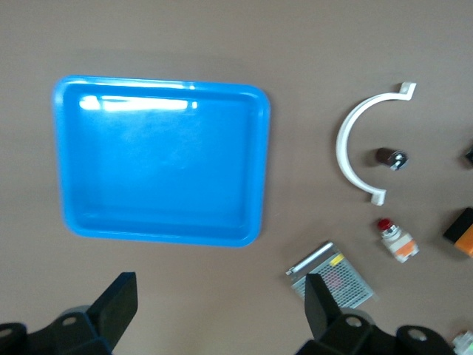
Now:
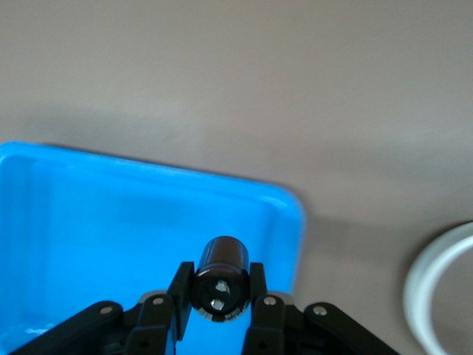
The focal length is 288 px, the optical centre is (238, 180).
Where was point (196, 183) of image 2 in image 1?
[199, 89]
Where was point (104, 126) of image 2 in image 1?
[130, 61]
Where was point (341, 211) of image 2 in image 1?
[291, 101]
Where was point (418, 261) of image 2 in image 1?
[339, 127]
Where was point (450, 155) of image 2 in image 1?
[351, 58]
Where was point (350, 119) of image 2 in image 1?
[291, 41]
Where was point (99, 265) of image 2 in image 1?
[136, 160]
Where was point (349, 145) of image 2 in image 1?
[291, 58]
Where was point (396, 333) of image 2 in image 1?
[331, 176]
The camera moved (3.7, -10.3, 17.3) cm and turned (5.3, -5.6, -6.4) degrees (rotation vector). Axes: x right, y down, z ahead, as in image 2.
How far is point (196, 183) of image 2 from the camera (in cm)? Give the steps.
Match in image 1: (199, 89)
Lens distortion: small
With the camera's turn undone = (199, 89) rotated by (-5.3, 5.6, 6.4) degrees = (237, 116)
Disparity in y = 116 - 183 = -67 px
Pixels from centre = 116 - 180 = -64 px
Depth = (focal length · move down - pixels from centre · move ahead) / disparity = (288 · (-10.3) - (-64) · 17.3) / (-67) = (-2966.4 - (-1107.2)) / (-67) = -1859.2 / (-67) = 27.7 cm
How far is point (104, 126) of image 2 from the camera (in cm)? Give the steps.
Match in image 1: (130, 61)
Lens distortion: small
With the camera's turn undone = (130, 61) rotated by (-5.3, 5.6, 6.4) degrees = (176, 85)
Disparity in x = 176 - 104 = 72 px
Pixels from centre = 176 - 238 = -62 px
Depth = (focal length · move right - pixels from centre · move ahead) / disparity = (288 · 3.7 - (-62) · 17.3) / 72 = (1065.6 - (-1072.6)) / 72 = 2138.2 / 72 = 29.7 cm
